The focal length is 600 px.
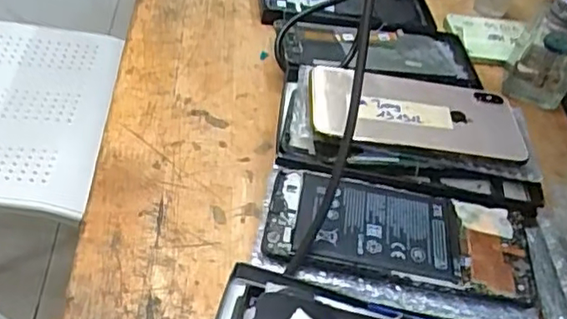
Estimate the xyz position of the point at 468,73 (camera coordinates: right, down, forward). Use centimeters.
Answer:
(16.4, -7.7, 53.3)

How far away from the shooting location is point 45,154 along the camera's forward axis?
76.9 centimetres

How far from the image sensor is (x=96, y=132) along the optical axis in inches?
31.89

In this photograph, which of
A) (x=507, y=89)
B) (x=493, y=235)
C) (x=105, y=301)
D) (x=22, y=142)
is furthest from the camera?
(x=22, y=142)

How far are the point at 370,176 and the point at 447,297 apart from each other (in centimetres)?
9.9

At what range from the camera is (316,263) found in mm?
349

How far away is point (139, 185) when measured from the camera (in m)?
0.400

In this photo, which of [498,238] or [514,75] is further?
[514,75]

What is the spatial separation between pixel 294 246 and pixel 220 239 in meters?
0.059

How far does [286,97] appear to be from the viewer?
0.467 metres

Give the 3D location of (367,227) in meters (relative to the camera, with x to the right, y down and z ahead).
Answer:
(0.051, 0.041, 0.365)

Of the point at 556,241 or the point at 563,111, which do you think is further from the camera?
the point at 563,111

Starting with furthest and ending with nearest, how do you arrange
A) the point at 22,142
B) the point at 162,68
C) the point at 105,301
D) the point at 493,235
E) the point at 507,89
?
the point at 22,142
the point at 507,89
the point at 162,68
the point at 493,235
the point at 105,301

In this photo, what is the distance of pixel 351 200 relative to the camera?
0.381 metres

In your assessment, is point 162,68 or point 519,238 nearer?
point 519,238

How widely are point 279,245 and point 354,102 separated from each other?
9.4 cm

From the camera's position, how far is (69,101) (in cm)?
84.9

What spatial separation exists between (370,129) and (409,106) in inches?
1.44

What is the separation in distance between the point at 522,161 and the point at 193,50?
279 millimetres

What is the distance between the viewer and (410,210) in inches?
14.95

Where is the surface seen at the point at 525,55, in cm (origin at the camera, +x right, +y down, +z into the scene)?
(20.8, -8.9, 51.7)

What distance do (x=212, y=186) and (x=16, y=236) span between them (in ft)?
2.754

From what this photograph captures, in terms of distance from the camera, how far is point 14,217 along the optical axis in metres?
1.122
